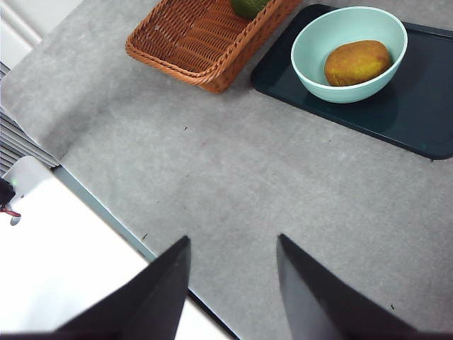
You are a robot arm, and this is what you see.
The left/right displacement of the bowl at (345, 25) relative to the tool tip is fourteen centimetres right.
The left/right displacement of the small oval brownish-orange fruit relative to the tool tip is thirteen centimetres right.
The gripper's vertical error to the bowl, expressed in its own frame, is nine centimetres up.
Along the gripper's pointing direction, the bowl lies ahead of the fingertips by thirty-two centimetres.
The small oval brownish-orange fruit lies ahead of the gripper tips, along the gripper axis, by twenty-six centimetres.
